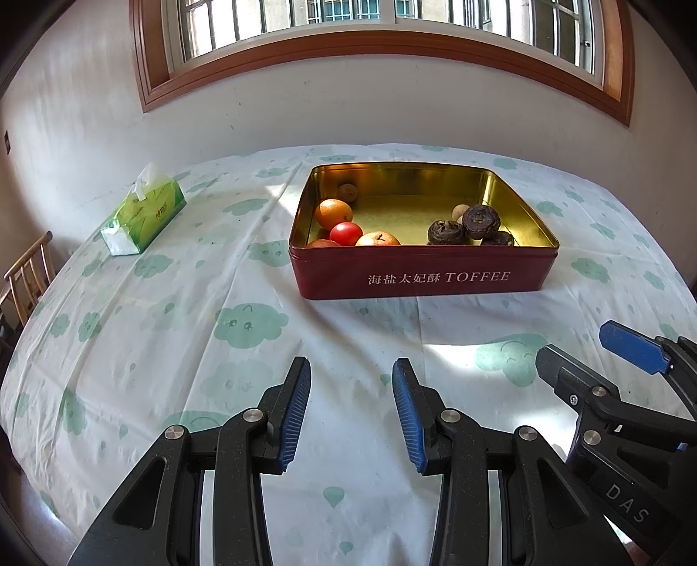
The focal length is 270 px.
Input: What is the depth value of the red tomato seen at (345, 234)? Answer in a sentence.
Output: The distance between the lens and the red tomato seen at (345, 234) is 241mm.
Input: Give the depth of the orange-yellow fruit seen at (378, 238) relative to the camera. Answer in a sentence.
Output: The orange-yellow fruit seen at (378, 238) is at a depth of 219mm.
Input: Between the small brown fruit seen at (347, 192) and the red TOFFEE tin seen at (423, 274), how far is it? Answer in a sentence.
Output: distance from the red TOFFEE tin seen at (423, 274) to the small brown fruit seen at (347, 192) is roughly 182mm
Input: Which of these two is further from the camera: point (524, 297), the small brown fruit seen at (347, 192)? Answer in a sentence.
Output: Between point (524, 297) and the small brown fruit seen at (347, 192), the greater distance from the camera belongs to the small brown fruit seen at (347, 192).
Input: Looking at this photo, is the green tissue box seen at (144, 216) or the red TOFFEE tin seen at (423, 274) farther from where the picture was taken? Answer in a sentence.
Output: Of the green tissue box seen at (144, 216) and the red TOFFEE tin seen at (423, 274), the one farther from the camera is the green tissue box.
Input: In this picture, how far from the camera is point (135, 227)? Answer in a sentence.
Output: The distance from the camera to point (135, 227) is 280mm.
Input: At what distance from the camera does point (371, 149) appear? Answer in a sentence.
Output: Judging by eye, point (371, 149) is 481mm from the camera.
